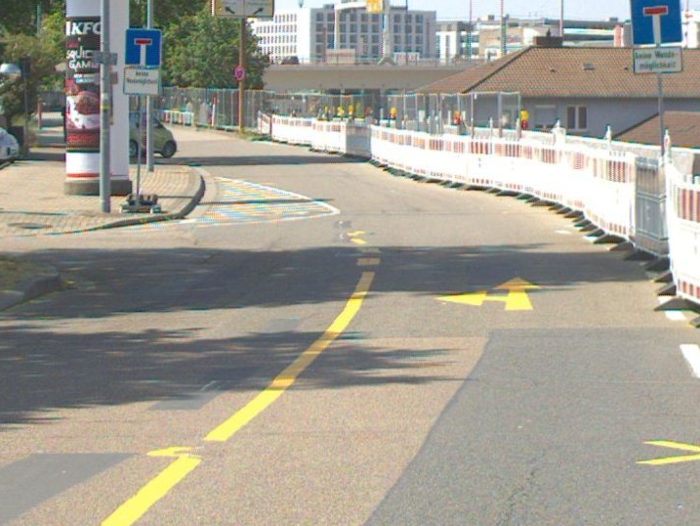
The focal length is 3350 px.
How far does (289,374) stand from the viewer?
20.5 meters

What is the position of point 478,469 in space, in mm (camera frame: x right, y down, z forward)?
(565, 899, 14729)

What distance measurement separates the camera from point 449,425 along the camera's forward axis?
56.1ft

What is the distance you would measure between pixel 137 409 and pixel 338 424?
1681 millimetres

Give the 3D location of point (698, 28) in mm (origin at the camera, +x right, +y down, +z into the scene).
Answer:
(4099, -2729, 39324)

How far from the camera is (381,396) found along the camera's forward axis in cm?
1881

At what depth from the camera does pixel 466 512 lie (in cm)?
1314

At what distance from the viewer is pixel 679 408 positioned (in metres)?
18.2

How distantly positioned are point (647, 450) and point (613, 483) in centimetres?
153

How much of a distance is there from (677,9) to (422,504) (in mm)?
26565

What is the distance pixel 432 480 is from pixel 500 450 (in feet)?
4.48

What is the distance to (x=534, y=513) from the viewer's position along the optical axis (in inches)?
512

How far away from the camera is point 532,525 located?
12.7 m

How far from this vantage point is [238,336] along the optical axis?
82.4ft

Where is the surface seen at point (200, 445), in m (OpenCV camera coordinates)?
(-0.72, 0.87, 16.15)

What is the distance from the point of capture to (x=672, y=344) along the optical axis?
23.4 meters
